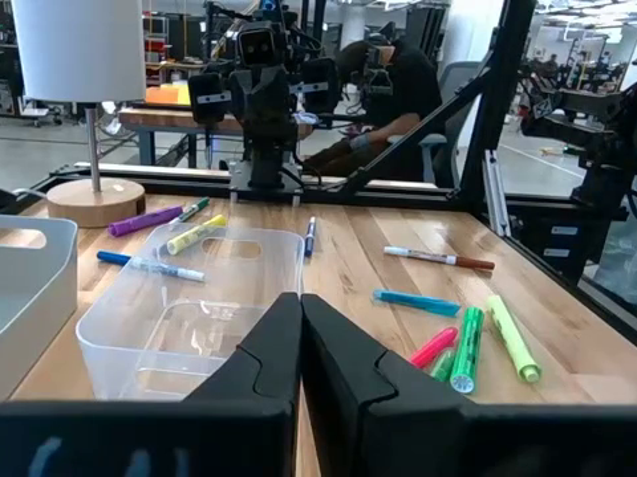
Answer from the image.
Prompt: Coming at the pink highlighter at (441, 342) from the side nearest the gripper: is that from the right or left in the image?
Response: left

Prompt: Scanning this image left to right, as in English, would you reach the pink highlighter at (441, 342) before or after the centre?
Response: after

